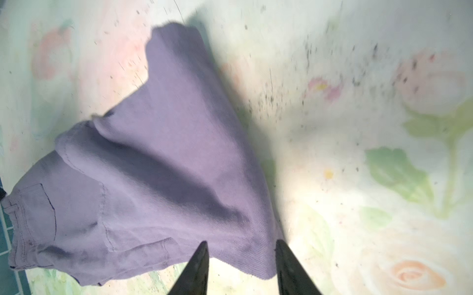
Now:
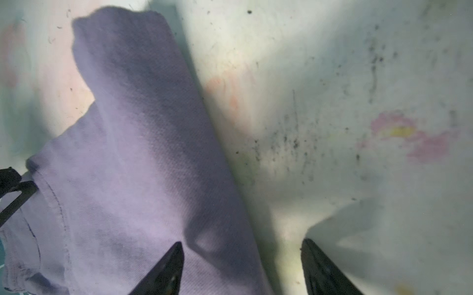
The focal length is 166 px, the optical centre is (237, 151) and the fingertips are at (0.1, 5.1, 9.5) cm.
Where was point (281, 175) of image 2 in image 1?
[264, 119]
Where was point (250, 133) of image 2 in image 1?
[246, 95]
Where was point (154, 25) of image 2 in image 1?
[194, 34]
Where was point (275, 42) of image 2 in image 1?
[260, 44]
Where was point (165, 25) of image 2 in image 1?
[199, 34]
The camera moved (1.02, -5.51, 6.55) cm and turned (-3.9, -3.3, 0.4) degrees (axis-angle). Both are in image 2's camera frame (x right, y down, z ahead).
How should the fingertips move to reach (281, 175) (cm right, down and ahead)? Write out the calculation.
Match in image 1: (264, 119)
Lens distortion: small, but non-square pixels can throw off triangulation
Depth by eye ≈ 9.7 cm
Right of the camera = (x - centre x) × depth / focal length = (281 - 237) × 9.7 / 166 = 2.6 cm
Down from the camera = (y - centre y) × depth / focal length = (175 - 151) × 9.7 / 166 = 1.4 cm
Offset = (right, down, depth) - fingertips = (2.6, 1.4, 9.7) - (0.1, 5.1, 9.5) = (2.5, -3.7, 0.2) cm
Between the fingers? no
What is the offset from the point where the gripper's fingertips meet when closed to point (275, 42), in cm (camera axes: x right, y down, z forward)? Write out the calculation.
Match in image 1: (260, 44)
Lens distortion: small, but non-square pixels can throw off triangulation
Depth by eye ≈ 8.8 cm
Right of the camera ≈ 2.0 cm
Down from the camera ≈ -5.4 cm
Offset = (right, down, depth) - fingertips = (2.0, -5.4, 8.8) - (0.1, 5.1, 9.5) = (1.9, -10.5, -0.7) cm
Between the fingers? no
